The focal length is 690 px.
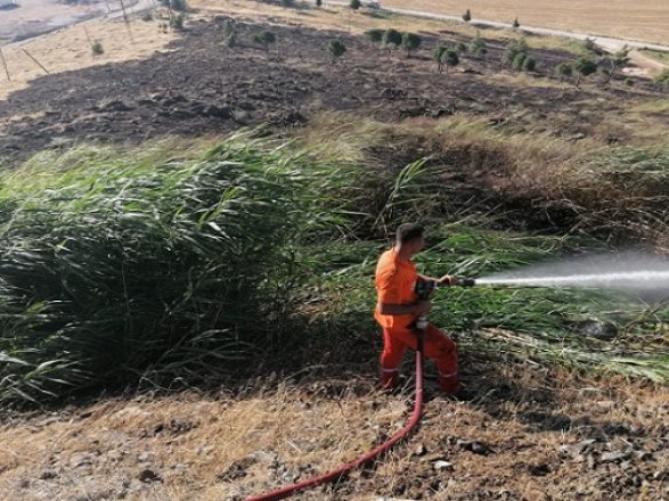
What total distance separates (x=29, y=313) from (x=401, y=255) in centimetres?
267

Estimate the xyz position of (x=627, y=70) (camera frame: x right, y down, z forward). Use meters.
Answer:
(12.61, -7.79, 28.99)

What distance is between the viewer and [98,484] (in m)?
3.71

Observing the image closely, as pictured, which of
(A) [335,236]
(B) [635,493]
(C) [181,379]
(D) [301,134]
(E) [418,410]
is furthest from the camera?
(D) [301,134]

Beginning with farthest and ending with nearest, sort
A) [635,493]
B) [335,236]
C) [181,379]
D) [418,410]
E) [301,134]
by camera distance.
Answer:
[301,134] > [335,236] > [181,379] > [418,410] > [635,493]

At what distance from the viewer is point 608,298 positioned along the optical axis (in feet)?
18.2

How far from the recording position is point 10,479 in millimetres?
3885

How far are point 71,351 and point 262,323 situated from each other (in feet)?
4.48

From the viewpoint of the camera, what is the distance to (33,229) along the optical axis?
17.2 feet

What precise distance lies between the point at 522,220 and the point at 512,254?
1473 mm

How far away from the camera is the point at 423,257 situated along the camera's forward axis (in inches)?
239

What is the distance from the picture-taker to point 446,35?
35.9m

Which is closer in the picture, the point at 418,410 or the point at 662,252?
the point at 418,410

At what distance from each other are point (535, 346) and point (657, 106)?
39.9 feet

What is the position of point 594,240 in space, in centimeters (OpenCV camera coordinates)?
(277, -10, 720)

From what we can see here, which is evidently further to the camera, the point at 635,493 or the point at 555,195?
the point at 555,195

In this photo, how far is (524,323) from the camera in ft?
16.8

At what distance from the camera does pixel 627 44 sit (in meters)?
36.4

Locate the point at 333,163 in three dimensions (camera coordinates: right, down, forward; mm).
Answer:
(-7, -912, 7296)

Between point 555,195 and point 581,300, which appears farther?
point 555,195

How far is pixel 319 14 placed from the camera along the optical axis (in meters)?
41.8

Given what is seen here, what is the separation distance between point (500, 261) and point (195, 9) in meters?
41.4

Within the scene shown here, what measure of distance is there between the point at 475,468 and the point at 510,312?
72.1 inches
